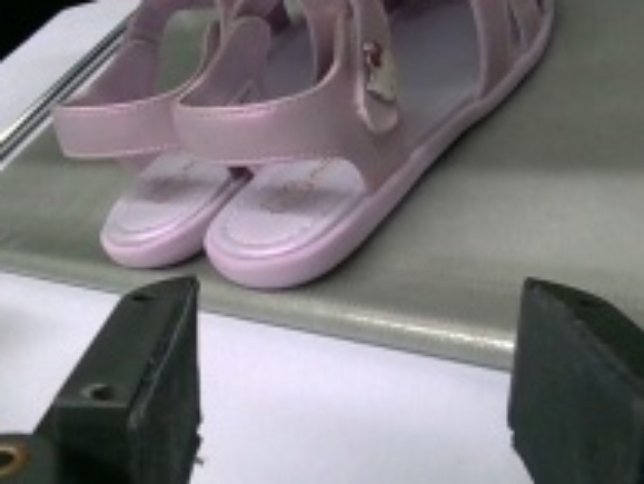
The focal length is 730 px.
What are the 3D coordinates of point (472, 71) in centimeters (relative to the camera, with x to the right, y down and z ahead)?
(5.2, -5.9, 25.7)

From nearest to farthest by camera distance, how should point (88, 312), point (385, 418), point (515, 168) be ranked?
point (385, 418) → point (515, 168) → point (88, 312)

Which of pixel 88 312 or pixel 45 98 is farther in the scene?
pixel 45 98

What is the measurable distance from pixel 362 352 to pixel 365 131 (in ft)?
0.20

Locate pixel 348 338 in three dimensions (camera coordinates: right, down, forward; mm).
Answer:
(7, 27, 204)

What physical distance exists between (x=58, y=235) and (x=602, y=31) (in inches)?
9.24

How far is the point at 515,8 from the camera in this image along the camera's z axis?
0.828 ft

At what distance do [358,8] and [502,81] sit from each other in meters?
0.07

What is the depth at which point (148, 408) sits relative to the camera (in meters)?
0.07

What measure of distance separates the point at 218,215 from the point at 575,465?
0.571 feet

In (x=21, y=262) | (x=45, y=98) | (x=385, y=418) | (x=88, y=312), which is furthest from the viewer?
(x=45, y=98)

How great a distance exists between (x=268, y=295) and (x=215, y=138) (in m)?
0.05

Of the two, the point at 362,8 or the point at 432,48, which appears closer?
the point at 362,8

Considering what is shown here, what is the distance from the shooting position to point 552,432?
9.0 cm

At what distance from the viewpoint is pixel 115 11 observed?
551 millimetres

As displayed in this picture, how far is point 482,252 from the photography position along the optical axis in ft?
0.68

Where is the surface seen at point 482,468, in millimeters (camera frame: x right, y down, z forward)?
(35, 50, 160)

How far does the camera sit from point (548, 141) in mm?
230

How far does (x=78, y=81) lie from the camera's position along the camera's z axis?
45.7 centimetres

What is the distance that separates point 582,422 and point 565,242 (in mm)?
121

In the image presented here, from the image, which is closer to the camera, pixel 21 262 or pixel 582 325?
pixel 582 325

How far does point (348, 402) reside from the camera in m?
0.19

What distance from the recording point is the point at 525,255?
0.20 metres
